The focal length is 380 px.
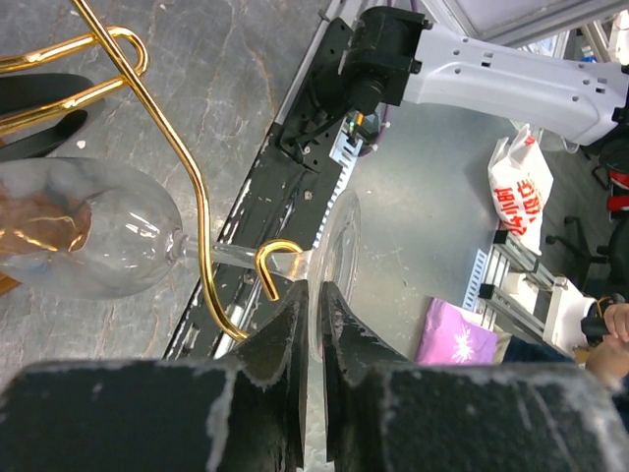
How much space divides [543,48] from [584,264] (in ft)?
8.610

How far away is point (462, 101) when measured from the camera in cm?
37.5

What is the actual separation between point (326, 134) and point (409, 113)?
0.173m

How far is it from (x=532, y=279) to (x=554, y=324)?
113 millimetres

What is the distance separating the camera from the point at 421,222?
0.609m

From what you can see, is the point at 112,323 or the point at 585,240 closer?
the point at 112,323

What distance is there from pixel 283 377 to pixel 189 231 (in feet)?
1.134

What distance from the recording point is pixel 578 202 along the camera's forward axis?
305.5 cm

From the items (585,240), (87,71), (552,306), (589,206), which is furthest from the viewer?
(589,206)

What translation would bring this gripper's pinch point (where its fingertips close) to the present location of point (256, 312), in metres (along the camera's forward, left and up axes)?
(0.285, 0.071, -0.068)

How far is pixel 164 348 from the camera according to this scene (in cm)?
37.7

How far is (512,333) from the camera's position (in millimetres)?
874

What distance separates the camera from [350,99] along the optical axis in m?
0.404

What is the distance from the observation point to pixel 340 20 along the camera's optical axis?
0.491 m

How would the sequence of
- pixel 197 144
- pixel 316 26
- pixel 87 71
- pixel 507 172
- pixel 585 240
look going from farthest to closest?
pixel 585 240 → pixel 507 172 → pixel 316 26 → pixel 197 144 → pixel 87 71

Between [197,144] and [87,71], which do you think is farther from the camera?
[197,144]

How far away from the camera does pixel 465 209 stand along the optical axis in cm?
68.4

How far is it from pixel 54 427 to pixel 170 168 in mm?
376

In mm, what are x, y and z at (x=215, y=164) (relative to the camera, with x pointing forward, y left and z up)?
(404, 111, 75)

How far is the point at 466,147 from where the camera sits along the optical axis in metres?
0.682

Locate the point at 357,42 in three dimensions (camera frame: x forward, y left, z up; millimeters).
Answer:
(375, -36, 189)

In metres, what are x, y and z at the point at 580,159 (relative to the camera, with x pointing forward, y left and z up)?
(3.063, -2.097, 0.611)

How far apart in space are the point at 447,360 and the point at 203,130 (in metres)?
0.504

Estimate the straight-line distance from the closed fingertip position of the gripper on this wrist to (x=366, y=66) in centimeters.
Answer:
28.1

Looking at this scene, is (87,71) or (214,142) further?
(214,142)

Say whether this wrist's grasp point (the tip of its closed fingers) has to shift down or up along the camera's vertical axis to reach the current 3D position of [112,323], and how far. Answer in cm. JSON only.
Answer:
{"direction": "down", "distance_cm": 6.1}

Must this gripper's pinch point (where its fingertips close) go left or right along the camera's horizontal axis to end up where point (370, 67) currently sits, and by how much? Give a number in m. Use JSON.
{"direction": "right", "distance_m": 0.049}
